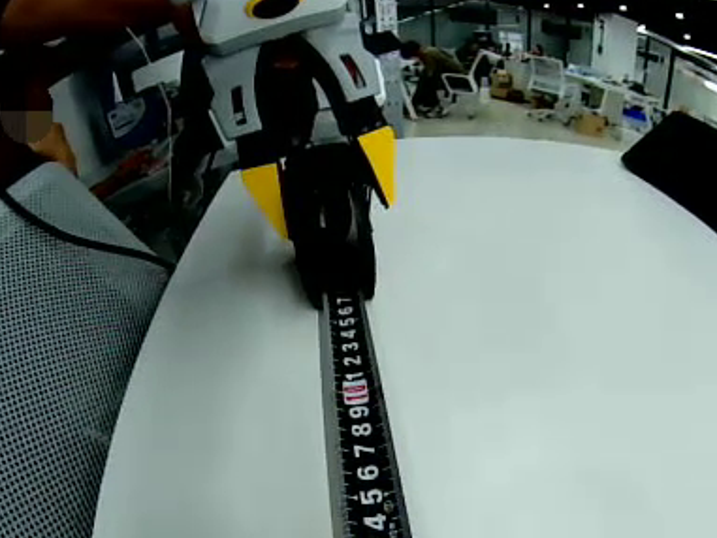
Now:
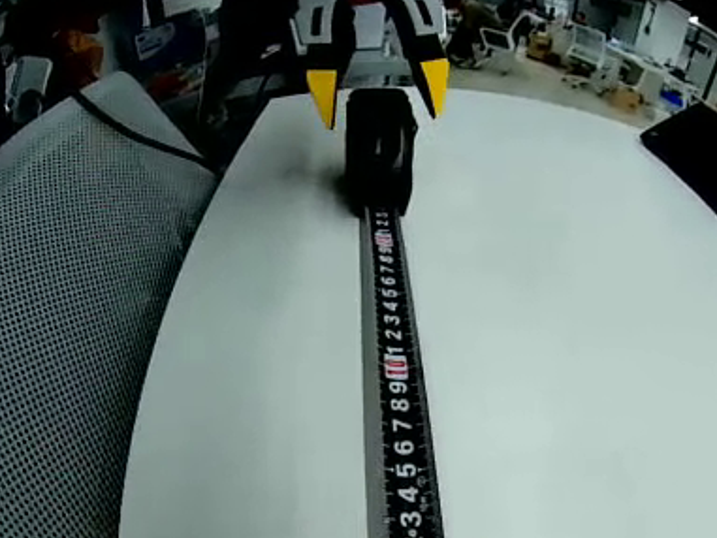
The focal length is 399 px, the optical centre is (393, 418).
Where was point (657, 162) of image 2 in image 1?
[643, 184]
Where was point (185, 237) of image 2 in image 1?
[134, 345]
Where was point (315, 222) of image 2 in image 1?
[272, 317]
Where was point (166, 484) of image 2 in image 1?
out of view
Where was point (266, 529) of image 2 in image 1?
out of view
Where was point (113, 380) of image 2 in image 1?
[70, 515]
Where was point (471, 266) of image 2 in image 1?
[448, 350]
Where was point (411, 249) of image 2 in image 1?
[376, 338]
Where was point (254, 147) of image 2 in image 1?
[210, 231]
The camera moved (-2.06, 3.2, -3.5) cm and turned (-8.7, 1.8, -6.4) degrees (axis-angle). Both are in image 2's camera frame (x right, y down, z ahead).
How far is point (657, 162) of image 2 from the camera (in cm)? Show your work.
Match in image 1: (643, 184)
Lens distortion: too large to triangulate
Depth: about 36.1 cm
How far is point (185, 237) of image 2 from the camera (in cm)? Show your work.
Match in image 1: (134, 345)
Lens distortion: too large to triangulate
Depth: about 26.7 cm
